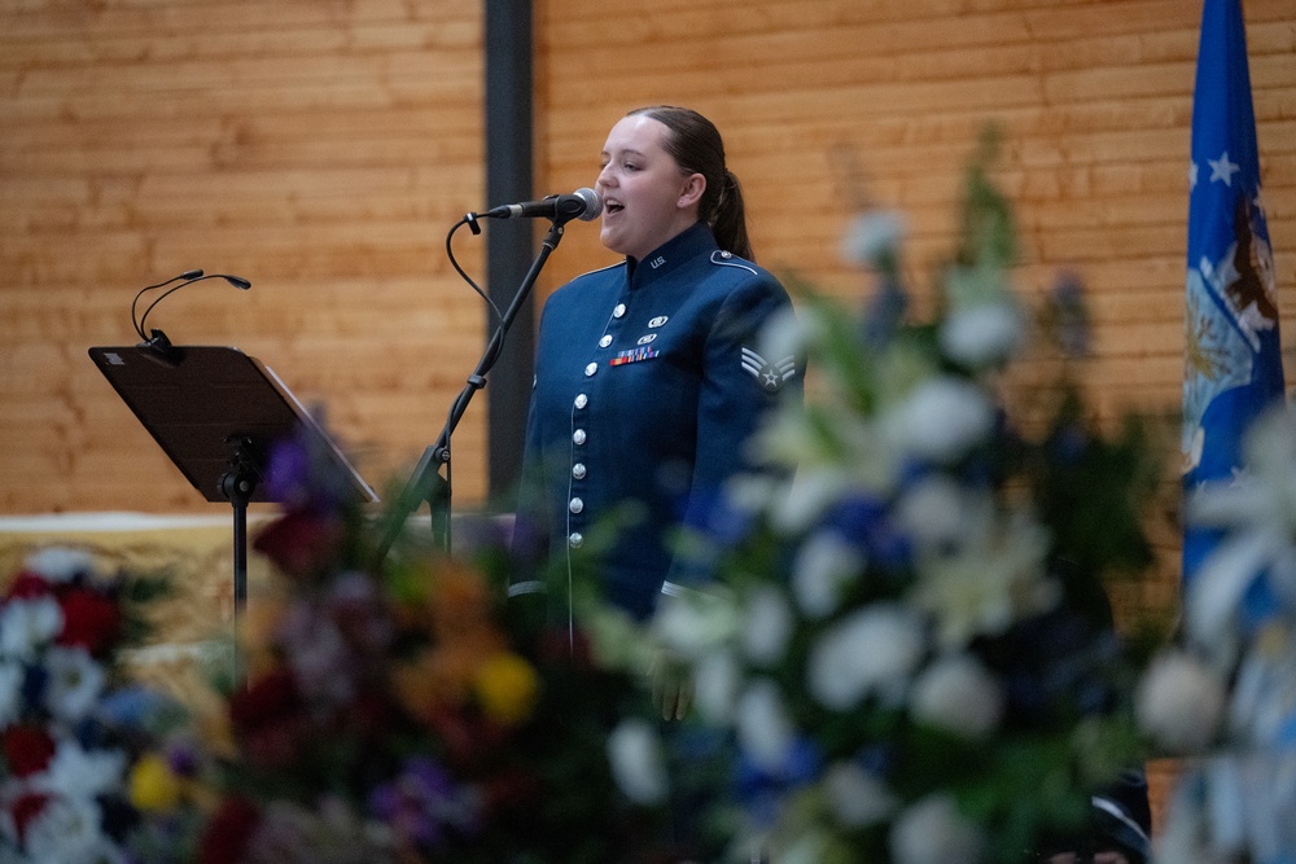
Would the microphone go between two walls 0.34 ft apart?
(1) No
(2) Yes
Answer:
2
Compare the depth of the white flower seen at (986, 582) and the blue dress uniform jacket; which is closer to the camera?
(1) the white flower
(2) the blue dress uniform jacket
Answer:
1
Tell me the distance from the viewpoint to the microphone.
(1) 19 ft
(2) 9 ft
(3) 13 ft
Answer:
3
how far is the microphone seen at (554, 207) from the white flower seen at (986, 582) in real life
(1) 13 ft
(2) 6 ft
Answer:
2
